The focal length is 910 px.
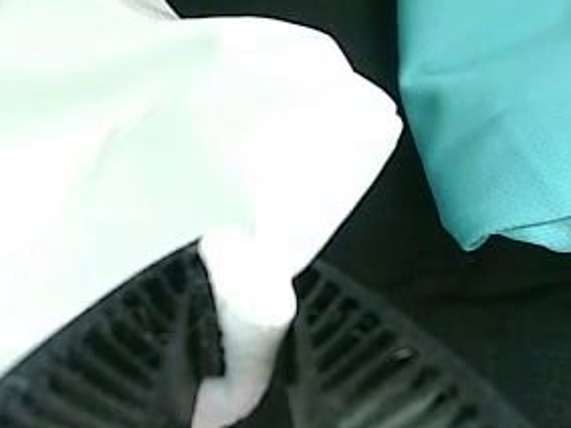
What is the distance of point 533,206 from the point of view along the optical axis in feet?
0.765

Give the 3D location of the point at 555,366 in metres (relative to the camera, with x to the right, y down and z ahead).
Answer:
(0.078, 0.043, 0.272)

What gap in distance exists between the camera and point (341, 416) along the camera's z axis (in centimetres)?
10.1

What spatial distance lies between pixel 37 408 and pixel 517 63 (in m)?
0.186

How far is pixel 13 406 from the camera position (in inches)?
3.91

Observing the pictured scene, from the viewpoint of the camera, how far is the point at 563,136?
241mm

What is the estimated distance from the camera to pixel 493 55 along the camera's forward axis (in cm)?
25.2

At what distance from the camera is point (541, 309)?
27.2 centimetres

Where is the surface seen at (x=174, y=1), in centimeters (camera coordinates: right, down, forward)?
(-3.4, -6.4, 27.3)

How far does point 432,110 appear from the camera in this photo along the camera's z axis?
0.255 metres

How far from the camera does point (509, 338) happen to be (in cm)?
27.2

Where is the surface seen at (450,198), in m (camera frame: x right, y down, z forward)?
(0.044, -0.004, 0.247)

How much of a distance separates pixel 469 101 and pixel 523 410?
9.0cm

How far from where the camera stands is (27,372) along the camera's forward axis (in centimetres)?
10.5

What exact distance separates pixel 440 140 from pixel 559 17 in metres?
0.049
